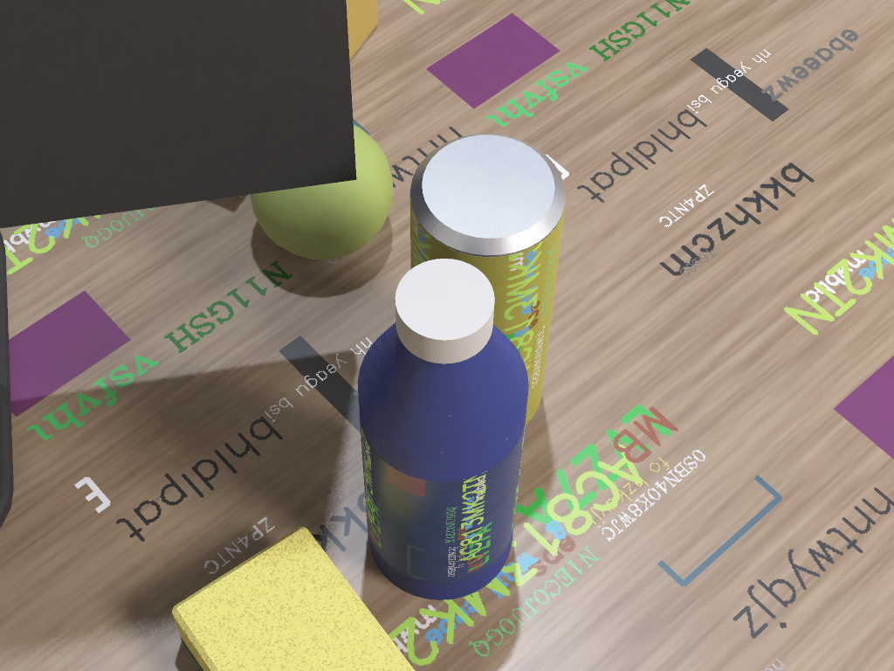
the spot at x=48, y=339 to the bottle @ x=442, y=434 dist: 0.232 m.
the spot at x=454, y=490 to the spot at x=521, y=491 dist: 0.103 m.
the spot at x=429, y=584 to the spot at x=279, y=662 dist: 0.065 m.
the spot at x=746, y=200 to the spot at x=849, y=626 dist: 0.205 m.
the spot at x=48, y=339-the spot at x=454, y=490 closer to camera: The spot at x=454, y=490.
